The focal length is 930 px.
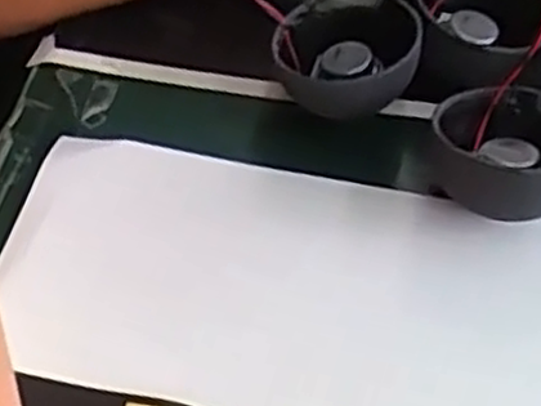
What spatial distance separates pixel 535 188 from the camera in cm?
35.8

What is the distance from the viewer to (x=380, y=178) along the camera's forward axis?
0.399 m

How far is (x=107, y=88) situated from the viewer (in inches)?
16.98

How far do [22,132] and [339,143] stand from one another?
138mm

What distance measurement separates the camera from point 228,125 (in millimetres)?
418

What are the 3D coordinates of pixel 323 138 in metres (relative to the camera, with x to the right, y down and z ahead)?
(0.022, -0.028, 0.412)

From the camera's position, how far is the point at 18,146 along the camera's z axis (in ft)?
1.300

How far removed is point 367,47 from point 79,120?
130mm

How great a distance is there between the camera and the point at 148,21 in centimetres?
44.7

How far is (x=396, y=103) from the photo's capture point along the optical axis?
16.94 inches

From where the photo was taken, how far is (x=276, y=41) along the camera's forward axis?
40.9 cm

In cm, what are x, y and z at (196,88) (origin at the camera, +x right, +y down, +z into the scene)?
(-3.5, -5.3, 43.6)

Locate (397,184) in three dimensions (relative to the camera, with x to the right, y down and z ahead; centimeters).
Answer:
(5.2, -0.7, 40.1)

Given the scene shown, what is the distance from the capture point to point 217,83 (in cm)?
43.5
